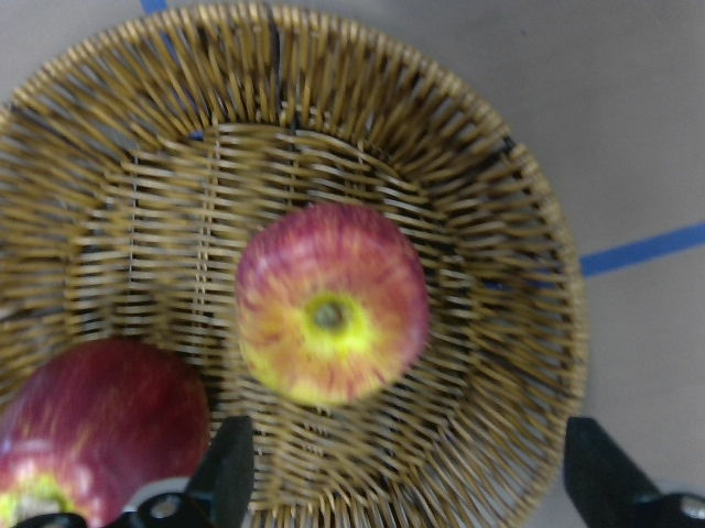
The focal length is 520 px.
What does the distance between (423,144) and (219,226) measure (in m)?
0.096

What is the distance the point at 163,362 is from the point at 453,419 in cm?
13.8

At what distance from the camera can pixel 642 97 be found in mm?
218

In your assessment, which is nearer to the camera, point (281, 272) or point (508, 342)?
point (281, 272)

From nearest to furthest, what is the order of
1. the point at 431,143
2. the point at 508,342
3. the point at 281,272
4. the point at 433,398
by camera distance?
1. the point at 281,272
2. the point at 431,143
3. the point at 508,342
4. the point at 433,398

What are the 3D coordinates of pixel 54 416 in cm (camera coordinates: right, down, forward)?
(-11.2, 5.6, 18.6)

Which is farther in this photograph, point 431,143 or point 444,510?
point 444,510

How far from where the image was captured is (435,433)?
0.255 m

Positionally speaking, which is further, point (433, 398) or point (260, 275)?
point (433, 398)

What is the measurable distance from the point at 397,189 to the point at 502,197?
4.6cm

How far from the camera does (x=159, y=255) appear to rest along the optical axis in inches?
9.23

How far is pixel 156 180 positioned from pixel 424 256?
123 millimetres

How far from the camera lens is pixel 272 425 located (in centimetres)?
25.6

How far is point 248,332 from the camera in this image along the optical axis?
19.1 centimetres

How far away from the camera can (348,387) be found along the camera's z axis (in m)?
0.189

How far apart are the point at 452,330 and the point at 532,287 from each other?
0.146 feet

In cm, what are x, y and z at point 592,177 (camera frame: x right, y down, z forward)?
(10.2, -3.8, 22.7)

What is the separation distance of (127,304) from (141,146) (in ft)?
0.241

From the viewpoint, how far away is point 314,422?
257 millimetres

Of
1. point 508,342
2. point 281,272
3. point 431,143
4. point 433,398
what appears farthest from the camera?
point 433,398

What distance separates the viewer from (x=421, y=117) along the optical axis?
194 millimetres

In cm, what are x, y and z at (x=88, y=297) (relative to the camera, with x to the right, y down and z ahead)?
(-12.7, 1.6, 23.9)

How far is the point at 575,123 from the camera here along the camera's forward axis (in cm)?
22.1
